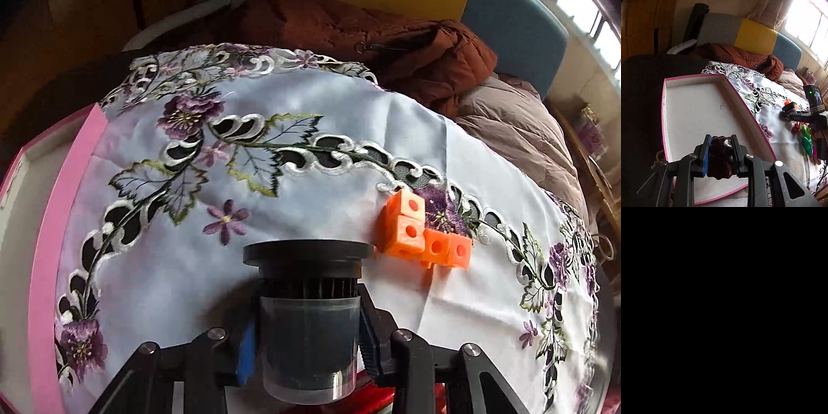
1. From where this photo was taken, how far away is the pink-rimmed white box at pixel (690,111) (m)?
0.218
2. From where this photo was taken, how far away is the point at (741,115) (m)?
0.244
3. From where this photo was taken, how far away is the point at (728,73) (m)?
0.381
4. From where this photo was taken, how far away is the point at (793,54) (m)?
0.779
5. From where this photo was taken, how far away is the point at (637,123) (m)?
0.158
